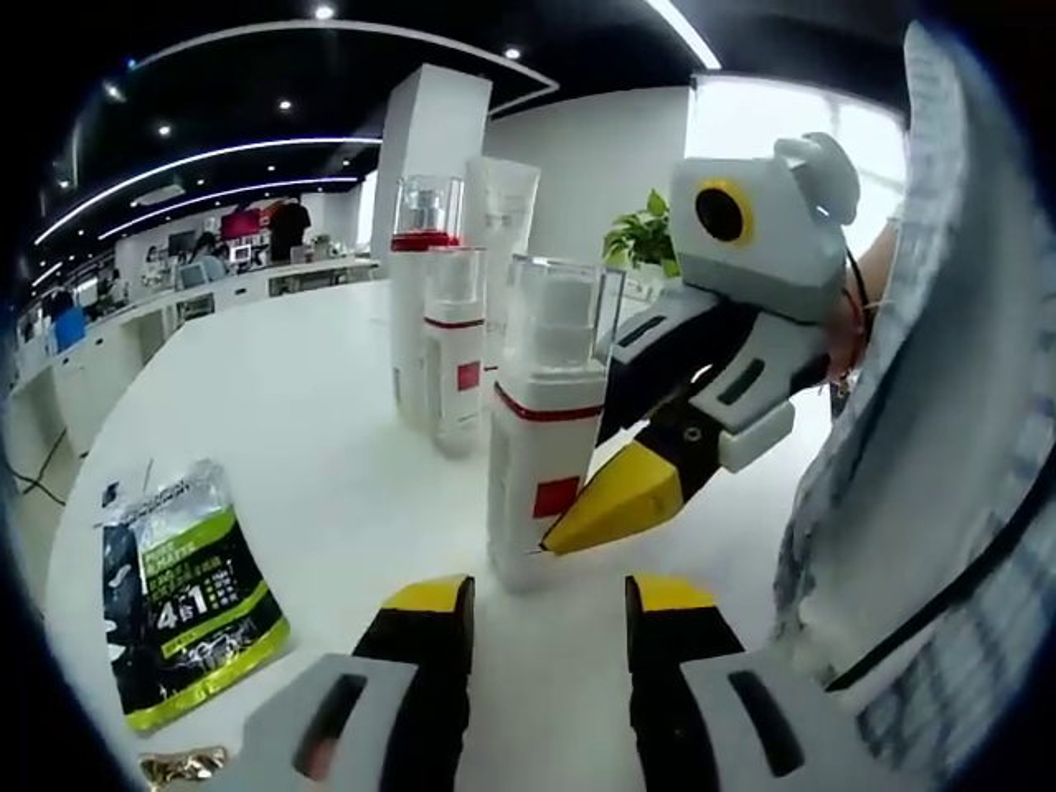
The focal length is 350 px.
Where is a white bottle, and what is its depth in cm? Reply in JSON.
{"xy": [452, 317], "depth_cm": 17.0}
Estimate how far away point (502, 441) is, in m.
0.10
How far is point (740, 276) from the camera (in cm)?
11.1
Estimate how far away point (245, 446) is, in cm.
17.6
